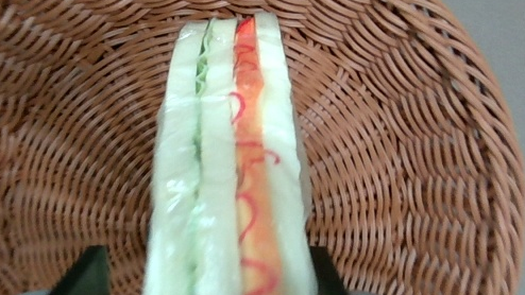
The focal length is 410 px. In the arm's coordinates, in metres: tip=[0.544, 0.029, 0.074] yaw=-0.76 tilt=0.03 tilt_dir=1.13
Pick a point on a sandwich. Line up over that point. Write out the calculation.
Sandwich: pixel (229, 207)
Where the gripper would land: (210, 259)
Error right in the picture: about 0.009 m
Error up in the picture: about 0.032 m
Picture right, in the arm's axes = (cos(yaw), sin(yaw)) = (cos(-0.76), sin(-0.76)) = (0.725, -0.689)
Picture up, in the arm's axes = (-sin(yaw), cos(yaw)) = (0.689, 0.725)
Move = error right * picture right + error up * picture up = 0.009 * (0.725, -0.689) + 0.032 * (0.689, 0.725) = (0.029, 0.017) m
Target = tip + move = (0.544, 0.029) + (0.029, 0.017) = (0.573, 0.046) m
Length of the move = sqrt(0.029^2 + 0.017^2) = 0.034 m
Lined up to begin with (within 0.02 m)? 0.034 >= 0.02, so no
